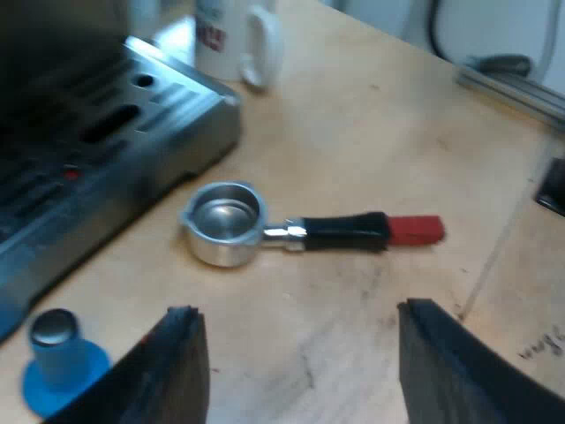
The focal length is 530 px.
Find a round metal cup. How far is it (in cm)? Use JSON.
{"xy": [224, 216], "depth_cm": 41.3}
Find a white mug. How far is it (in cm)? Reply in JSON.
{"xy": [238, 46], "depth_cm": 53.2}
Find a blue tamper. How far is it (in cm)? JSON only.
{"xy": [67, 364], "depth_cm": 29.0}
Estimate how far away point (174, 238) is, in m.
0.419
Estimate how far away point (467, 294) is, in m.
0.430
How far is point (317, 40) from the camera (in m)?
0.652
